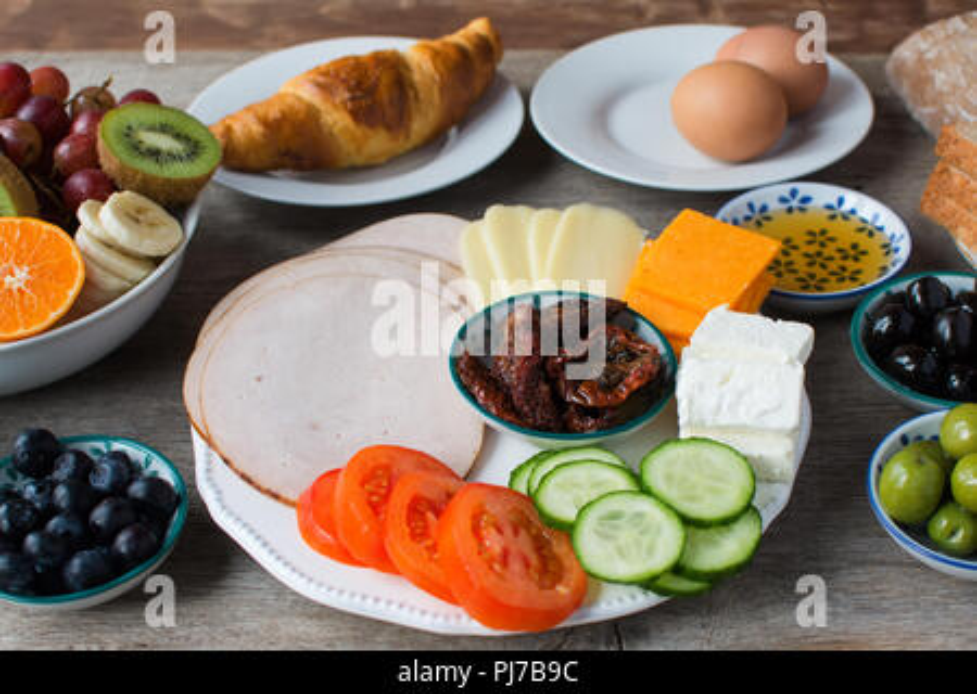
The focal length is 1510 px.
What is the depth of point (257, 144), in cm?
79.9
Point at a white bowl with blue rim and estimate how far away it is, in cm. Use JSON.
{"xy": [552, 437], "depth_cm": 64.7}
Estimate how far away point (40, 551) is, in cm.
60.7
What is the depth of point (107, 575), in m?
0.612
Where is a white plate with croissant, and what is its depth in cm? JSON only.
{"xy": [363, 116], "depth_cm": 81.5}
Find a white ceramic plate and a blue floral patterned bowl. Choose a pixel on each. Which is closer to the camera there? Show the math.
White ceramic plate: at (398, 593), depth ~ 61.1 cm
Blue floral patterned bowl: at (823, 250), depth ~ 76.3 cm
Depths: 61.1 < 76.3
Answer: white ceramic plate
